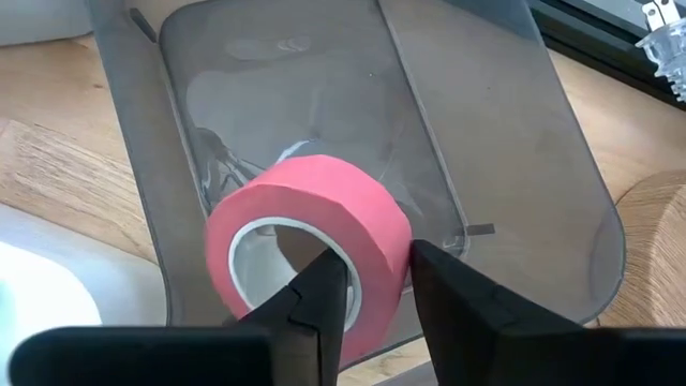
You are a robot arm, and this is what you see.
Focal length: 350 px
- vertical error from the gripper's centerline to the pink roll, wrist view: 26 millimeters up
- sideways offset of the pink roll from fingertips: 17 millimeters to the left
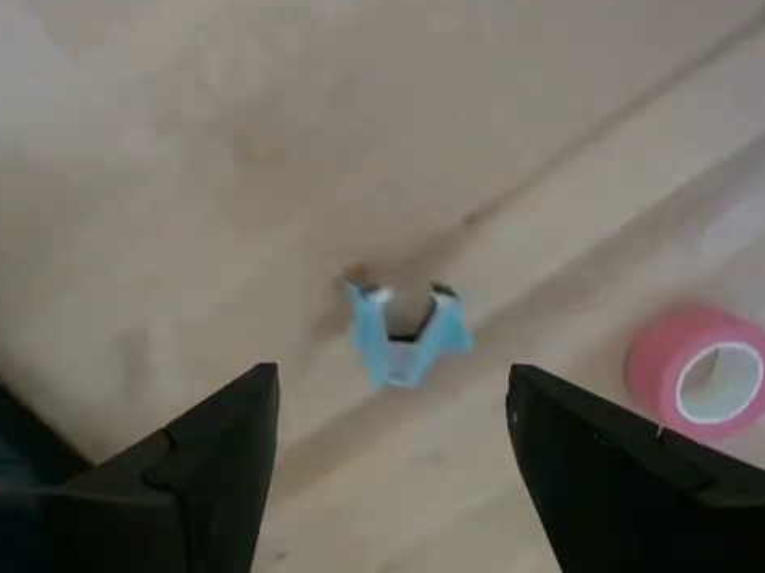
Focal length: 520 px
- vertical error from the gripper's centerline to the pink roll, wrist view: 78 millimeters down
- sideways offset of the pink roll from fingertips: 164 millimeters to the right
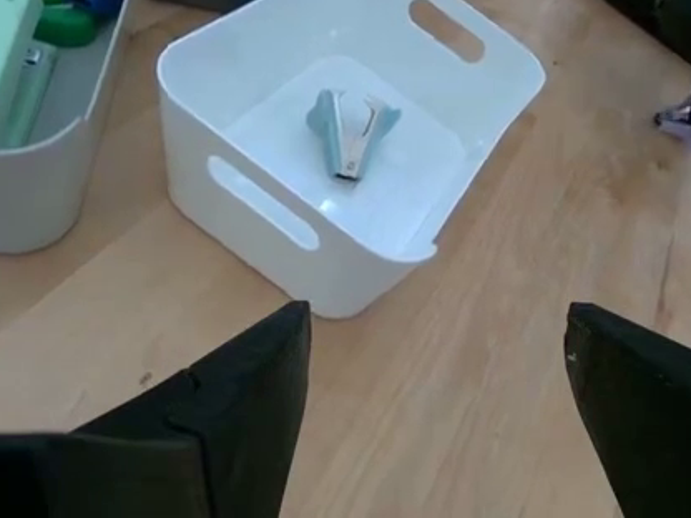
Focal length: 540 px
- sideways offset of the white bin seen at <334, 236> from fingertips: 30 millimeters to the left
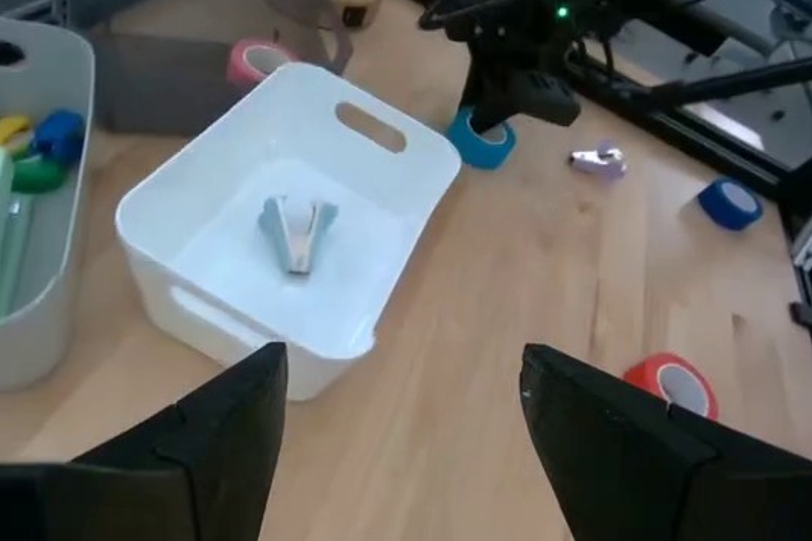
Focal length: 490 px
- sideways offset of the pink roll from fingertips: 95 millimeters to the left
